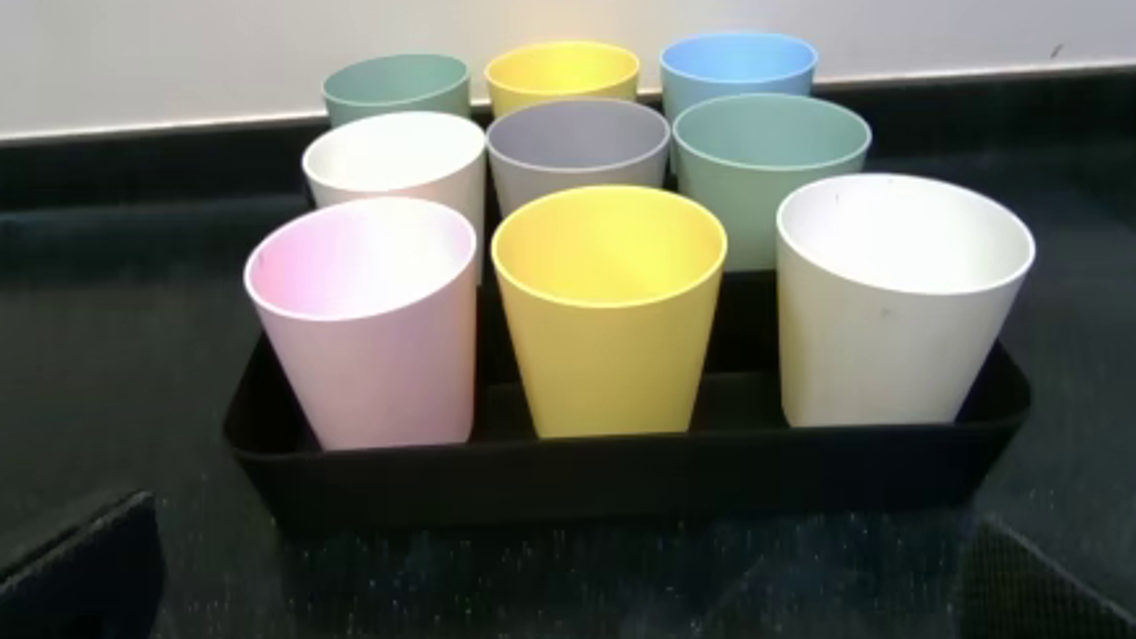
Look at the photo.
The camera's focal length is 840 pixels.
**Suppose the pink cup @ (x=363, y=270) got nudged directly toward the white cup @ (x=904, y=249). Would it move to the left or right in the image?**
right

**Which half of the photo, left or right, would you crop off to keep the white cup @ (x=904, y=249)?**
left

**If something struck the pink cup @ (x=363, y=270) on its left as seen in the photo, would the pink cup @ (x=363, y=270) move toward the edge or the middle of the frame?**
the middle

